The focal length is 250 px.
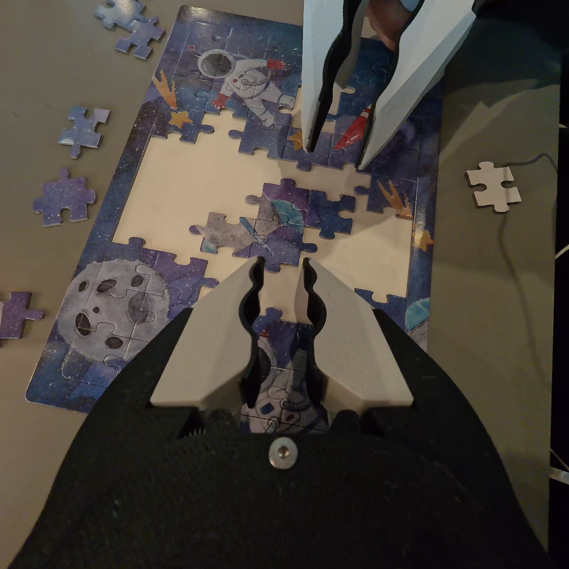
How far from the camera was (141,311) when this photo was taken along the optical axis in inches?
5.78

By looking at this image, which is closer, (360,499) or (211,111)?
(360,499)

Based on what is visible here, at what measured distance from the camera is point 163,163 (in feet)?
0.556

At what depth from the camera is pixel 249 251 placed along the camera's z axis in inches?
6.15

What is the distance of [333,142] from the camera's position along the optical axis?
0.175 meters

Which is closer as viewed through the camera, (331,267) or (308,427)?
(308,427)

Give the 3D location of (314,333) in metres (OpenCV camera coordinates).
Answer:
(0.016, 0.027, 0.133)

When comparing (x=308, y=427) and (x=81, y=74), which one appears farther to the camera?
(x=81, y=74)

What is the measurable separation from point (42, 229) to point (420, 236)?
0.795 feet

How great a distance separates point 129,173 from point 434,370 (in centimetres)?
20.3

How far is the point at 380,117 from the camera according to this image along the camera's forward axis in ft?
0.369

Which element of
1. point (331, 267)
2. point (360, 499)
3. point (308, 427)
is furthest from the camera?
point (331, 267)

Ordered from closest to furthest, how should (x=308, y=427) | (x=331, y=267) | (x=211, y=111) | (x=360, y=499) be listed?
(x=360, y=499) < (x=308, y=427) < (x=331, y=267) < (x=211, y=111)

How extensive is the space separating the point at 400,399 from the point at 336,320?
0.108 feet

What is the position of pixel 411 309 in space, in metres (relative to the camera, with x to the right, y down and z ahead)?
(0.078, 0.015, 0.149)

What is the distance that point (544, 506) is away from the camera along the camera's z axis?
0.414 feet

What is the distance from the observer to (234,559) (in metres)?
0.038

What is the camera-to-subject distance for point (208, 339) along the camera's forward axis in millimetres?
82

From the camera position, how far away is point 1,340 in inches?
5.60

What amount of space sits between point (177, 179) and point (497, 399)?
0.781 ft

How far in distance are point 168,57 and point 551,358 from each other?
33.2cm

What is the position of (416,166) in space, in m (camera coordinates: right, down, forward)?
(0.093, -0.083, 0.172)

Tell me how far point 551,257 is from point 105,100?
326 millimetres
